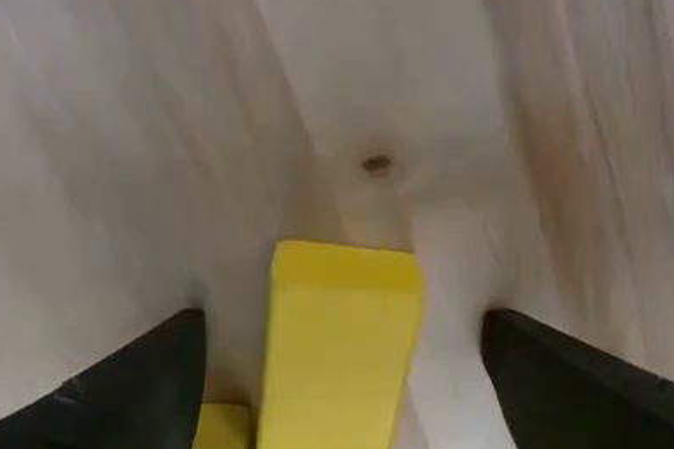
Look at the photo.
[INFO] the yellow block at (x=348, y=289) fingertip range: 34 millimeters
